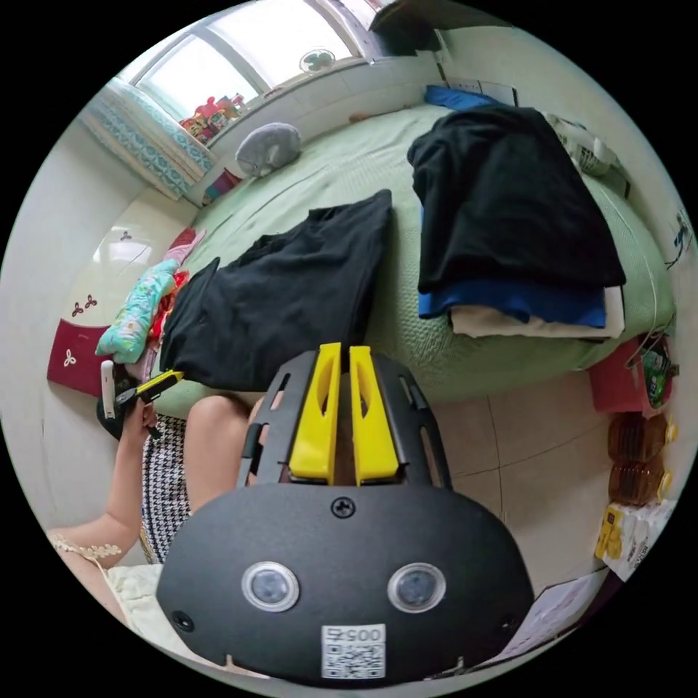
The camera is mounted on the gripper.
Query: What is the depth value of the spot at pixel x=434, y=273? Measure in millimeters.
Result: 155 mm
Query: Tell me if the spot at pixel x=508, y=243 is nearer to the camera than 90 mm.
Result: nope
Query: Which lies at the greater depth: the spot at pixel x=430, y=292 or the spot at pixel x=402, y=329?
Result: the spot at pixel x=402, y=329
Query: Depth reading at the spot at pixel x=405, y=265? Measure in millimeters.
Result: 284 mm
Query: I want to know how far the spot at pixel x=193, y=259 is from the camera. Measure in millimeters.
Result: 818 mm
